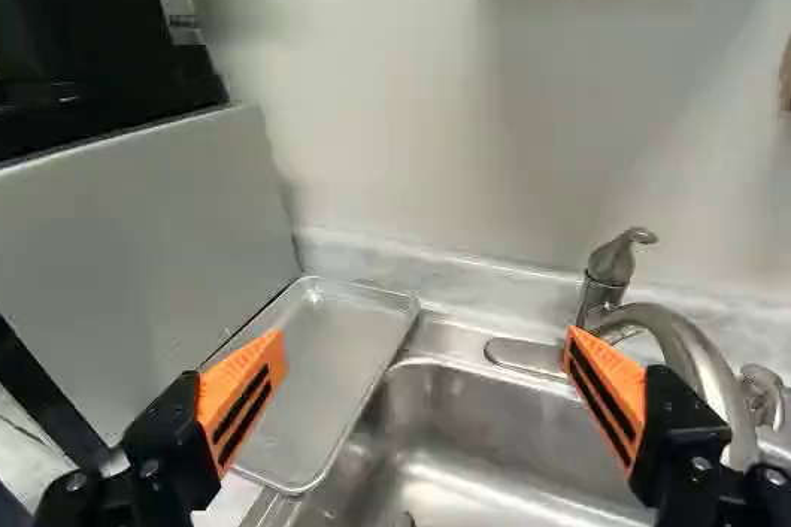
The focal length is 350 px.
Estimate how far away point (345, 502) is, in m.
0.40
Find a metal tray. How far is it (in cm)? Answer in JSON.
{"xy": [344, 330], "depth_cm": 52.2}
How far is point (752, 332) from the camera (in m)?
0.44
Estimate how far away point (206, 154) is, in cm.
39.0
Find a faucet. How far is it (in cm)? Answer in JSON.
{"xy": [745, 405], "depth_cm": 22.1}
